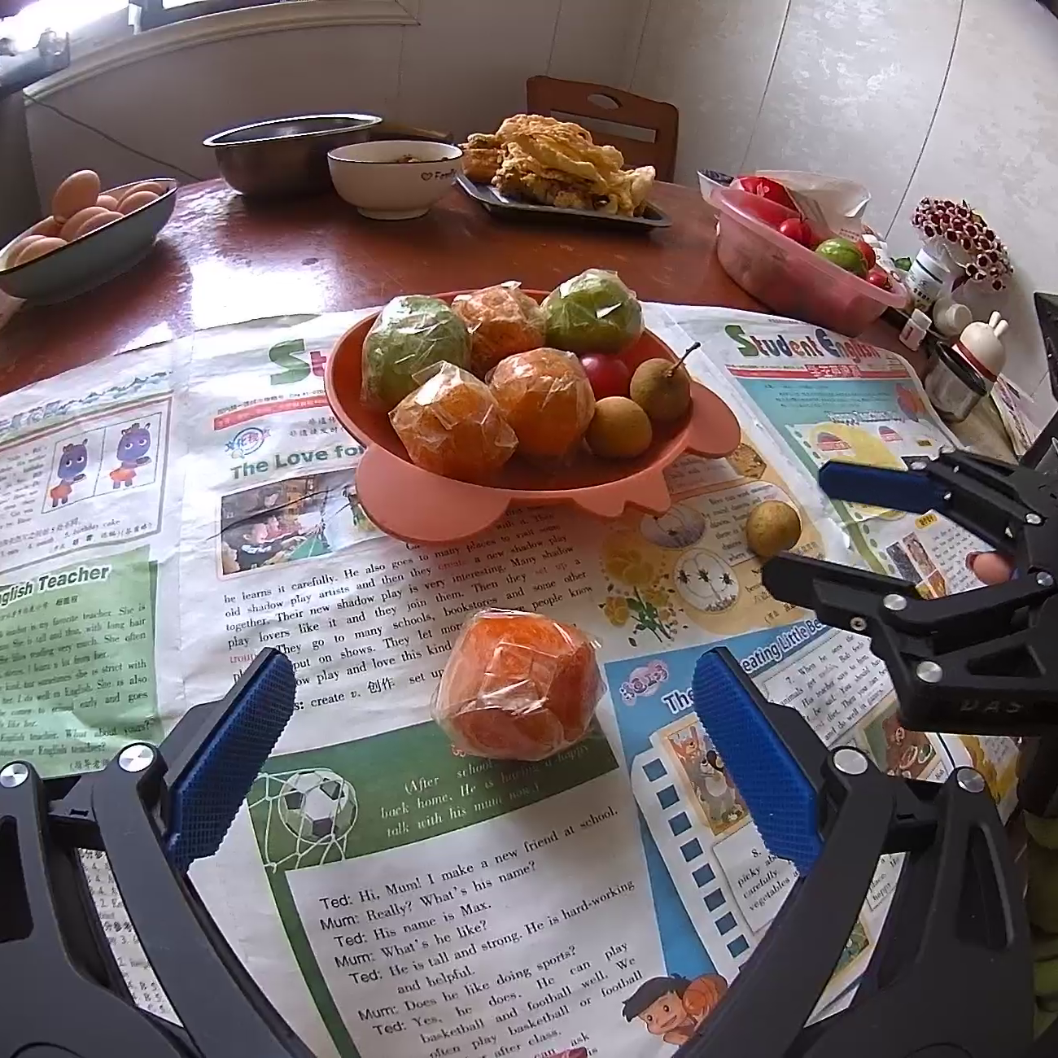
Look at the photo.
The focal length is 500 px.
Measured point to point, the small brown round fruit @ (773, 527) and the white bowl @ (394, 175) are 347 millimeters apart.
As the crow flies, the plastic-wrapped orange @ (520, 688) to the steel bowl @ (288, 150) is 471 millimeters.
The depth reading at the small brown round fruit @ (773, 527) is 173 millimeters.
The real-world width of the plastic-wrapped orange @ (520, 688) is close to 38 millimeters.
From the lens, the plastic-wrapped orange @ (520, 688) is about 107 millimeters away.
